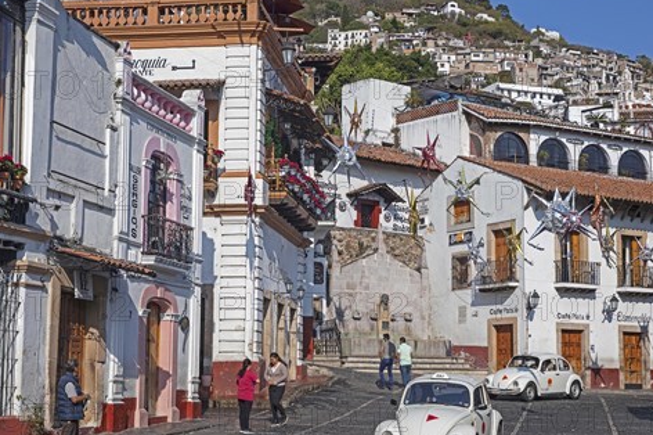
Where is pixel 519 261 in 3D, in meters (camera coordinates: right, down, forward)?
(7.66, 1.73, 40.54)

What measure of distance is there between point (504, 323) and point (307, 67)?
1360cm

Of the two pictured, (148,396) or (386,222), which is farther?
(386,222)

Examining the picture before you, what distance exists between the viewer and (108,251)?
20.0 metres

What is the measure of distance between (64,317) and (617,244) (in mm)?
29185

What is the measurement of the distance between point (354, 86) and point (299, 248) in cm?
2830

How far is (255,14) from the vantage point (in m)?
27.3

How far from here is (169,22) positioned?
1088 inches

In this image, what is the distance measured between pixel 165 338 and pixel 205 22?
30.4ft

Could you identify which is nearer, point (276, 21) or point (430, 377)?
point (430, 377)

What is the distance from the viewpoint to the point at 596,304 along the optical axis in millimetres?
41357

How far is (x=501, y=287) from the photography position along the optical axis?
135ft

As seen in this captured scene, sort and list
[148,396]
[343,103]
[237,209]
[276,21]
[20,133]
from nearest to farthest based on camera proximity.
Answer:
[20,133] < [148,396] < [237,209] < [276,21] < [343,103]

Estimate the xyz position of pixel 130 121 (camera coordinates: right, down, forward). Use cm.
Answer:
(-397, -195, 2098)

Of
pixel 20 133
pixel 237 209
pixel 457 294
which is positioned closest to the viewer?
pixel 20 133

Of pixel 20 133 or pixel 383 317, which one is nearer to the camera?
pixel 20 133

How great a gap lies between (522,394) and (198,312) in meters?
11.4

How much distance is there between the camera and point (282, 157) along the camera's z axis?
3084 centimetres

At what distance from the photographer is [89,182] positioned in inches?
762

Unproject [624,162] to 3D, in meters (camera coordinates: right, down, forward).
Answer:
(15.87, -2.91, 54.30)

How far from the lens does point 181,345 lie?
23242mm

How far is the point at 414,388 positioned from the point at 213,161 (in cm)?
1173

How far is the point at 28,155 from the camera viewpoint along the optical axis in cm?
1716
